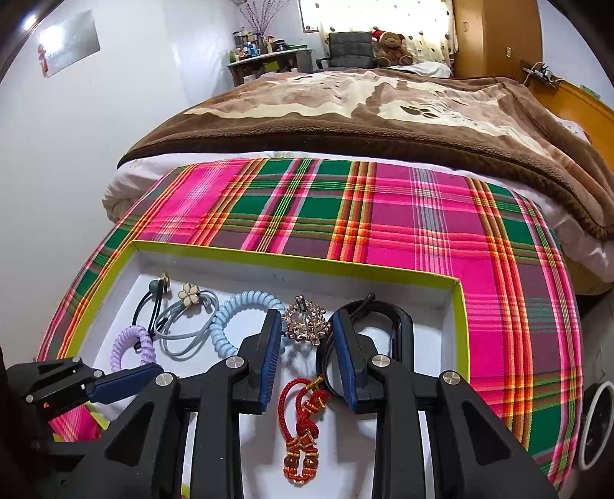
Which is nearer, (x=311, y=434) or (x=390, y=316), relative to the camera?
(x=311, y=434)

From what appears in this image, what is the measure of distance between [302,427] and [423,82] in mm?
1588

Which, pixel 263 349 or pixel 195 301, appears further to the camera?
pixel 195 301

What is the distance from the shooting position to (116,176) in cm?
52.6

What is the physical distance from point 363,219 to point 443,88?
1.258 meters

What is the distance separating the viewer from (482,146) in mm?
290

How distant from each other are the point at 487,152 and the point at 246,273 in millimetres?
420

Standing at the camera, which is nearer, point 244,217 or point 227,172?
point 244,217

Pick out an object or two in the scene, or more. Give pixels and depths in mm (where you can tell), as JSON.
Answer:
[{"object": "tray", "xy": [307, 263], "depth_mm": 146}, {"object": "black bangle", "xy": [387, 325]}, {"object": "brown blanket", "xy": [384, 107], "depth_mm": 626}, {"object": "plaid cloth", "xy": [384, 215], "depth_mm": 206}, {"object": "rose-gold rhinestone brooch", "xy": [307, 320], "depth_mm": 143}]

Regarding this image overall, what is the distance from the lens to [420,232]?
0.612 ft

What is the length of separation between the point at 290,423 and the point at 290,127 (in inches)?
17.78

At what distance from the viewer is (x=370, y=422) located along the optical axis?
0.104 metres

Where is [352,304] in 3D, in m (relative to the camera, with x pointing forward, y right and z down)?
(0.136, 0.028, 0.027)

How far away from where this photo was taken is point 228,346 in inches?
5.46

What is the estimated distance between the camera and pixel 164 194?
0.303m

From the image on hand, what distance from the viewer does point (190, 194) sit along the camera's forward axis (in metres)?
0.284

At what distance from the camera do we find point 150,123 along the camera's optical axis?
1.165m

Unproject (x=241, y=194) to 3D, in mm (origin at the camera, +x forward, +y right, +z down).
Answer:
(259, -72, -73)
